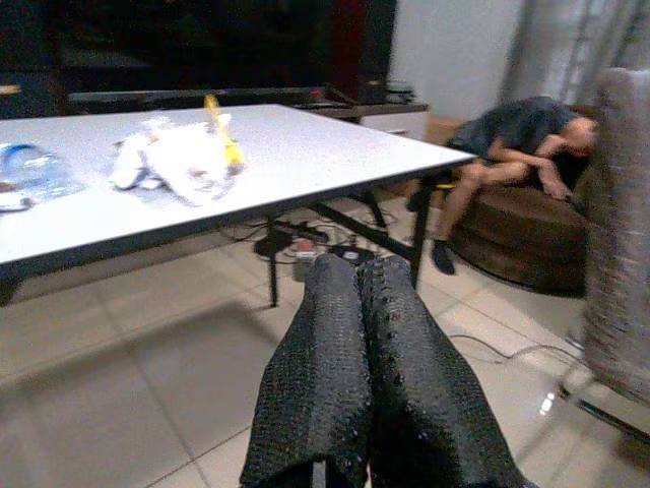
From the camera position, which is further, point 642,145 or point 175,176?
point 642,145

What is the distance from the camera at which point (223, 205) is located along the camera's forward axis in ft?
1.64

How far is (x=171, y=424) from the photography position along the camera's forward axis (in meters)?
1.00

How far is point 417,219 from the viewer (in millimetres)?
862

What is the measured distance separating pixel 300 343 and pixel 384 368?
1.4cm

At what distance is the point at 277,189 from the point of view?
559 mm

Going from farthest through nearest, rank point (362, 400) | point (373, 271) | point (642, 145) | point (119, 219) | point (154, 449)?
point (154, 449) → point (642, 145) → point (119, 219) → point (373, 271) → point (362, 400)

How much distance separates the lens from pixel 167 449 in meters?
0.94

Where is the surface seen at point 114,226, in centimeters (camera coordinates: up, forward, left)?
(1.2, 43.2, 22.3)

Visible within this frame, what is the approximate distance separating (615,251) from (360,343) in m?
0.83

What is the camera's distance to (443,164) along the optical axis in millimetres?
753

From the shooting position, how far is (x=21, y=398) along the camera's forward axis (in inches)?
40.94

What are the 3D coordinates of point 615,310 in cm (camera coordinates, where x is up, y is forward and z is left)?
(-13.3, 73.7, -52.4)

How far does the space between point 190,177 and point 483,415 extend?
497mm

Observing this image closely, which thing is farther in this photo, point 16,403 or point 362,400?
point 16,403

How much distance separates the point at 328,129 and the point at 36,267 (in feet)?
2.27

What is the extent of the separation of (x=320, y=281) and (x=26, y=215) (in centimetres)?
49.2

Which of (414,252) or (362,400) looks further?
(414,252)

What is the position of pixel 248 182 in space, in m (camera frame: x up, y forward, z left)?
(0.077, 0.580, 0.109)

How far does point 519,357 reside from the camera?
1.24m

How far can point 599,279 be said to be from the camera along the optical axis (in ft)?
2.48

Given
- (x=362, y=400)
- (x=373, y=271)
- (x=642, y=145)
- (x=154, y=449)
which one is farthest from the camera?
(x=154, y=449)

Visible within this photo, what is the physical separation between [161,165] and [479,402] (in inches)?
20.00
